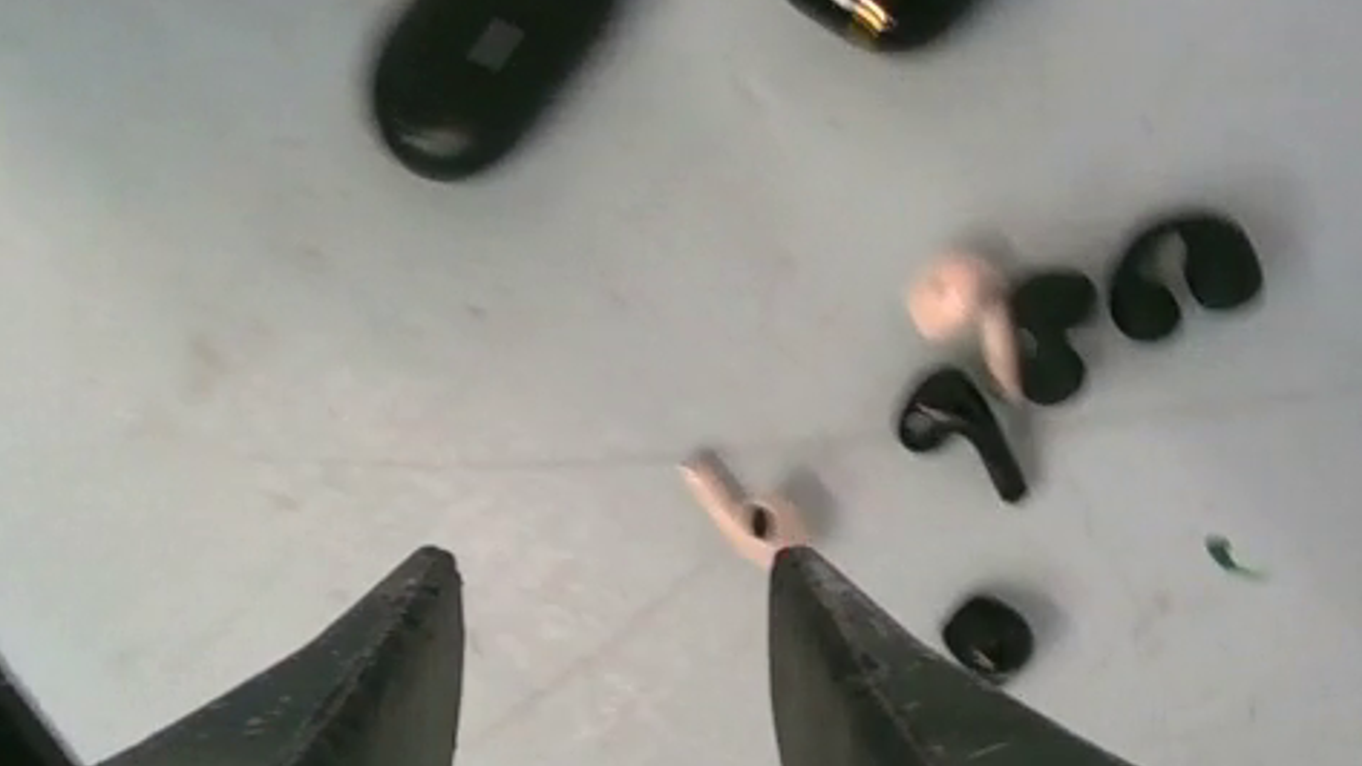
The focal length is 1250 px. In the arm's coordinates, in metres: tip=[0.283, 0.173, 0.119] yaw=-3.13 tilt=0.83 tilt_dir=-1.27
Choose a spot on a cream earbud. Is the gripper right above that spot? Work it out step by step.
Cream earbud: pixel (770, 519)
Where the gripper would land: (784, 453)
Error right in the image ≈ -0.003 m
Error up in the image ≈ -0.015 m
Image right, in the arm's axes = (cos(yaw), sin(yaw)) = (cos(-3.13), sin(-3.13)) = (-1.000, -0.012)
Image up, in the arm's axes = (-sin(yaw), cos(yaw)) = (0.012, -1.000)
Move = error right * image right + error up * image up = -0.003 * (-1.000, -0.012) + (-0.015) * (0.012, -1.000) = (0.003, 0.015) m
New position = tip + move = (0.283, 0.173) + (0.003, 0.015) = (0.286, 0.188) m
Distance to move = sqrt(0.003^2 + 0.015^2) = 0.015 m
Lined up (within 0.02 m)? 0.015 < 0.02, so yes
